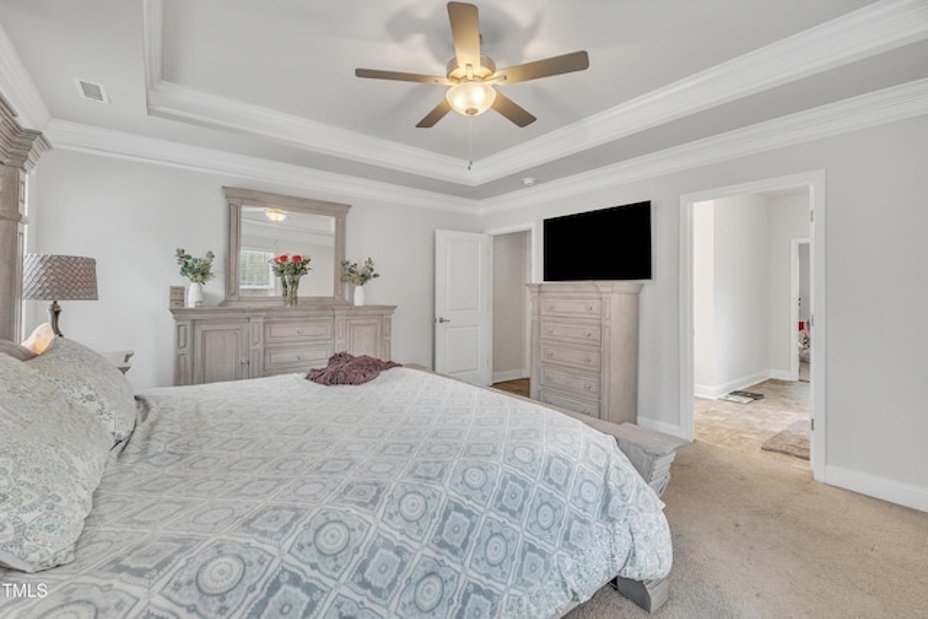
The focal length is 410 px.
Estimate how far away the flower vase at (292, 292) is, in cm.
407.4
